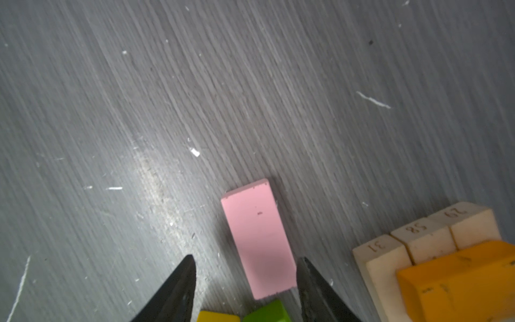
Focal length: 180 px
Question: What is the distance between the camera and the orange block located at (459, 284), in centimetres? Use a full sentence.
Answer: The z-distance from the camera to the orange block located at (459, 284) is 9.0 cm.

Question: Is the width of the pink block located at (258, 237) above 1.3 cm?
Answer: Yep.

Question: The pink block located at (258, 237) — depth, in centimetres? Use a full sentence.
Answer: Measured from the camera, the pink block located at (258, 237) is 10.2 cm away.

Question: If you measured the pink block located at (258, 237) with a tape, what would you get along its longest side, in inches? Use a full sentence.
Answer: The longest side of the pink block located at (258, 237) is approximately 2.4 in.

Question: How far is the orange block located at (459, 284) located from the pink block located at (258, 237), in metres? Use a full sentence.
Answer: The real-world distance between the orange block located at (459, 284) and the pink block located at (258, 237) is approximately 0.103 m.

